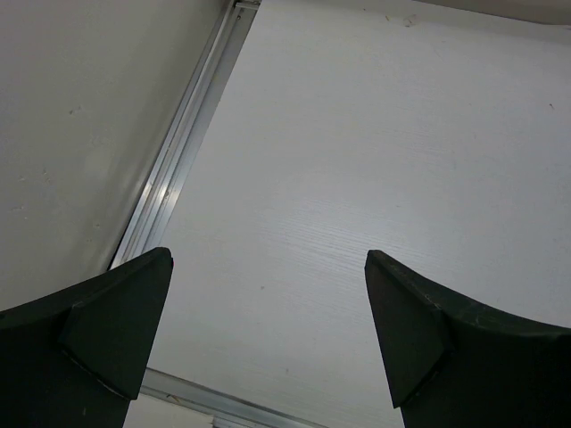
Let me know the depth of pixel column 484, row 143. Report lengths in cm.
approx. 51.8 cm

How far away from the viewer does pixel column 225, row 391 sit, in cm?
approx. 41.8 cm

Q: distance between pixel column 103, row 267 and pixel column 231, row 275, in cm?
approx. 18.5 cm

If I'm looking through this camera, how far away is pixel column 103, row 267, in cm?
approx. 48.7 cm

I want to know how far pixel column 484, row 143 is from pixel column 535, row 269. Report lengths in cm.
approx. 19.3 cm

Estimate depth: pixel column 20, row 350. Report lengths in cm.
approx. 6.6 cm

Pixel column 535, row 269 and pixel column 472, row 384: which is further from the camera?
pixel column 535, row 269

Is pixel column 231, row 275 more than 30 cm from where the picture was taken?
yes

